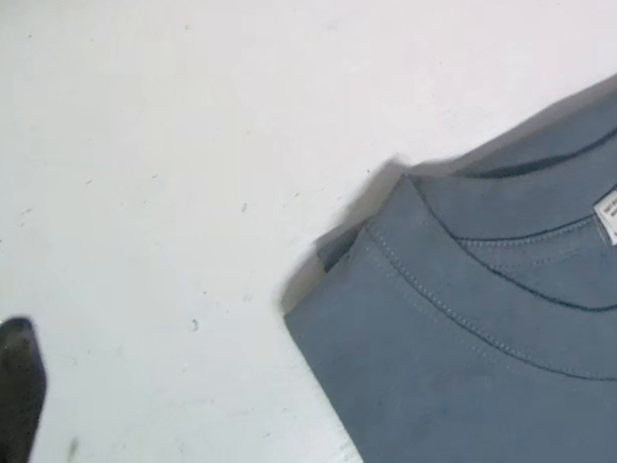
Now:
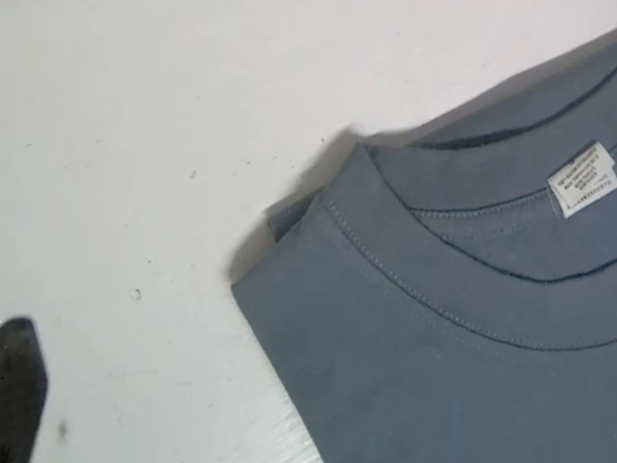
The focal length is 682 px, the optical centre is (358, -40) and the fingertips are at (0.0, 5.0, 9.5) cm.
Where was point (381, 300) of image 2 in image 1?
[430, 329]
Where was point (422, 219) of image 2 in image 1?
[468, 248]
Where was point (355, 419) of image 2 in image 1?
[409, 449]
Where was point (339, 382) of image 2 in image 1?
[391, 412]
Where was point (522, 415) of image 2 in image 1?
[577, 446]
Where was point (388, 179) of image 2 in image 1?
[434, 208]
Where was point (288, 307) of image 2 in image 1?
[340, 337]
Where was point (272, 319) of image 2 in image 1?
[324, 349]
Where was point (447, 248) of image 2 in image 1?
[494, 277]
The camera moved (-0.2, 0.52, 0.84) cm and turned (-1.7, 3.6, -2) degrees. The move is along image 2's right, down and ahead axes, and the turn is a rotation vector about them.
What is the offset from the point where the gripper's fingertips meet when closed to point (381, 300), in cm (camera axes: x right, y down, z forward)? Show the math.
In image 1: (430, 329)
Lens distortion: small
Without the rotation = (430, 329) rotated by (1.7, -3.6, 2) degrees = (374, 303)
Shift in x = 374 - 381 = -7 px, too small to triangulate
Depth by eye: about 26.0 cm
Right of the camera: about 0.9 cm
Down from the camera: about 12.1 cm
Offset = (right, down, depth) - fingertips = (0.9, 12.1, 26.0) - (0.0, 5.0, 9.5) = (0.9, 7.1, 16.5) cm
Between the fingers? no
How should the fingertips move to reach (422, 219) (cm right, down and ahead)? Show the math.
In image 1: (468, 248)
Lens distortion: small
Without the rotation = (468, 248) rotated by (1.7, -3.6, 2) degrees = (414, 225)
Shift in x = 414 - 422 = -8 px, too small to triangulate
Depth by eye: about 26.6 cm
Right of the camera: about 2.5 cm
Down from the camera: about 9.5 cm
Offset = (right, down, depth) - fingertips = (2.5, 9.5, 26.6) - (0.0, 5.0, 9.5) = (2.5, 4.5, 17.1) cm
Between the fingers? no
